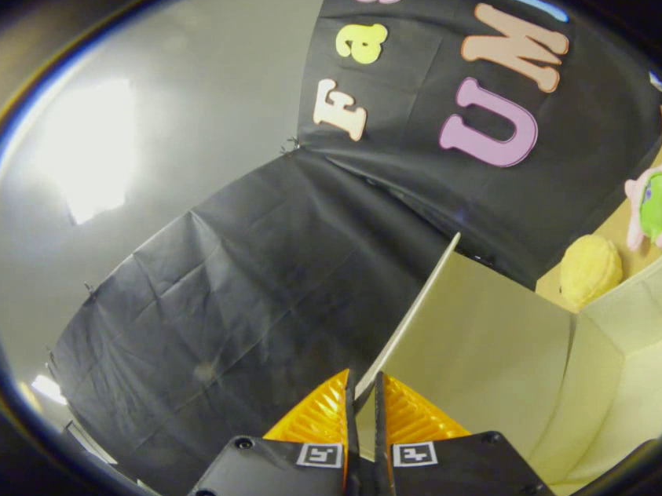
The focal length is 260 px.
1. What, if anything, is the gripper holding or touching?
The gripper appears to be closed close to the edge of a pale, open container, though it is not clear whether it is gripping it.
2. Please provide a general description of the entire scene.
The photograph shows a wide-angle view past a gripper with orange fingertips, with a pale, open container in front of it. Black sheeting decorated with colourful cut-out letters hangs in the background. Soft-looking toys, one of them yellow, rest on a light brown surface at the right.
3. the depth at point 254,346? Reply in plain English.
23.8 inches, roughly.
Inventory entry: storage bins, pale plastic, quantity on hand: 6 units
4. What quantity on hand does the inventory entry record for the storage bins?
6 units
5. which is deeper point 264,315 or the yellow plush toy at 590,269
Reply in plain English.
Point 264,315, by depth.
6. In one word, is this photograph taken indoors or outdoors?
Indoors
